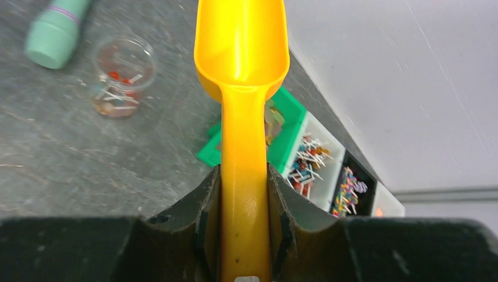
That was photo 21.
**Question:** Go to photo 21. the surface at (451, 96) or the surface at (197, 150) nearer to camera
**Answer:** The surface at (197, 150)

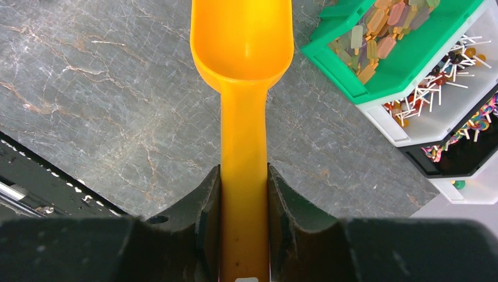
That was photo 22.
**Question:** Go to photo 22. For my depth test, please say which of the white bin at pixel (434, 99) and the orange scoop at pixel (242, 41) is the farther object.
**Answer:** The white bin

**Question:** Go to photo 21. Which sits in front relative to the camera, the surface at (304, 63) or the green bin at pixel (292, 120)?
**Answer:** The green bin at pixel (292, 120)

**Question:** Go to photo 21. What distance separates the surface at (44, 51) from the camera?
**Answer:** ~0.291 metres

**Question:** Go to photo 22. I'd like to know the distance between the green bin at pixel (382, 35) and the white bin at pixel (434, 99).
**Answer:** ~0.142 metres

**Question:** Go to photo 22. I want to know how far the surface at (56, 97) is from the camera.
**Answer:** ~0.286 metres

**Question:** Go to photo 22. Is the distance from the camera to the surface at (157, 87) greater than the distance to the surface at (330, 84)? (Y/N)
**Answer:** N

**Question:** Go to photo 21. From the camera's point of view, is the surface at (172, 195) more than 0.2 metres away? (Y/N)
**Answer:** Y

